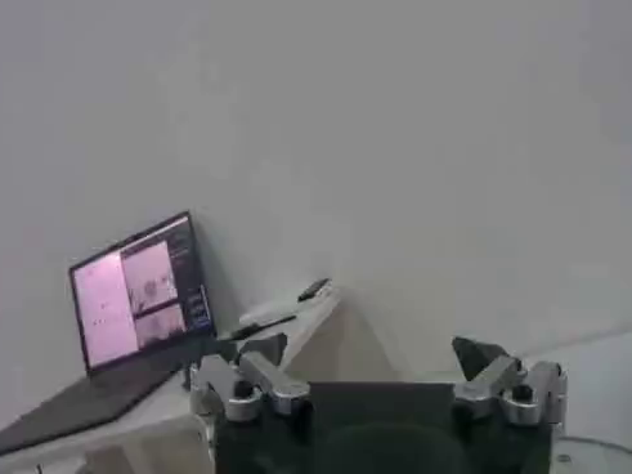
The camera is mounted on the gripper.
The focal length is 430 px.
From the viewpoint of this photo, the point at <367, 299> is 73.5 centimetres away.
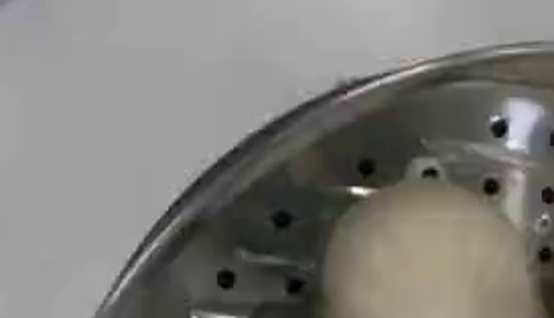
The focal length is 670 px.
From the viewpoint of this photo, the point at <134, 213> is 39.2 centimetres away.
